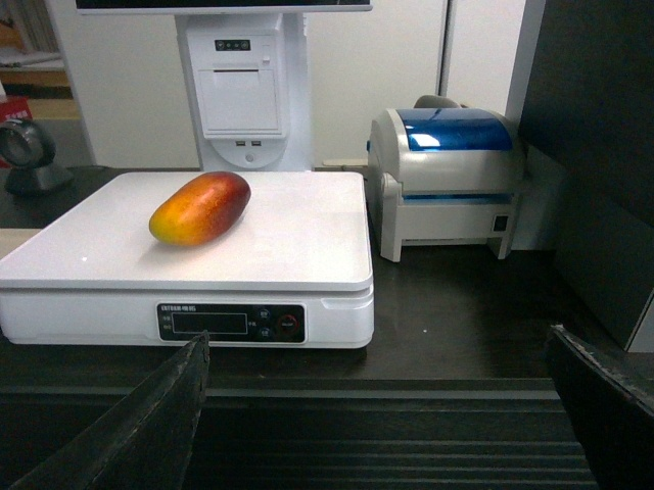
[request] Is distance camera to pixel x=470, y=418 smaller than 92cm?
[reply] Yes
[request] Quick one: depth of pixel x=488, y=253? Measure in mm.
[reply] Approx. 570mm
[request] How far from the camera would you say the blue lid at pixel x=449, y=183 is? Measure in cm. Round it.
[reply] Approx. 50cm
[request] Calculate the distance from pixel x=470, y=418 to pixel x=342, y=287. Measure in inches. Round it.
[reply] Approx. 7in
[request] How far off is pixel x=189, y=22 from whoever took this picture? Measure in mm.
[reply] Approx. 545mm
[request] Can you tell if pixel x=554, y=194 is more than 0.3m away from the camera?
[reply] Yes
